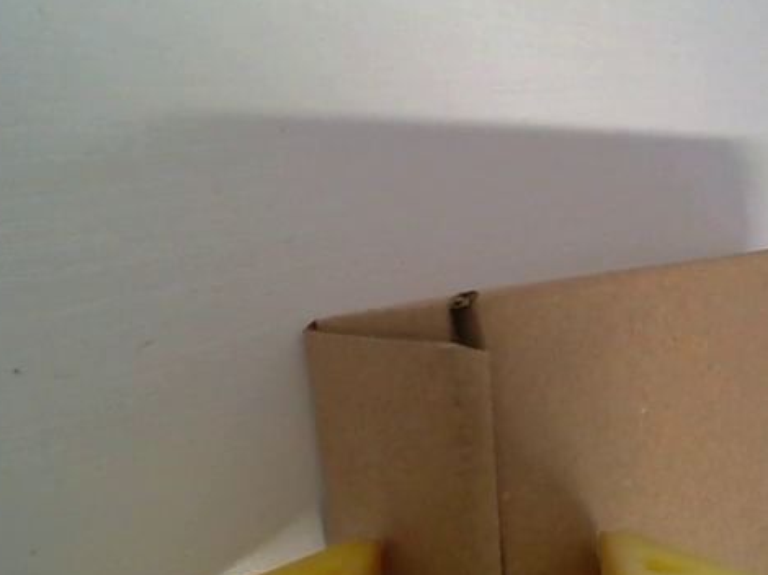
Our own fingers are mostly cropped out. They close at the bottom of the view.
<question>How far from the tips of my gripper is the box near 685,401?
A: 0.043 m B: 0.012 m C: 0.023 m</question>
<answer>A: 0.043 m</answer>
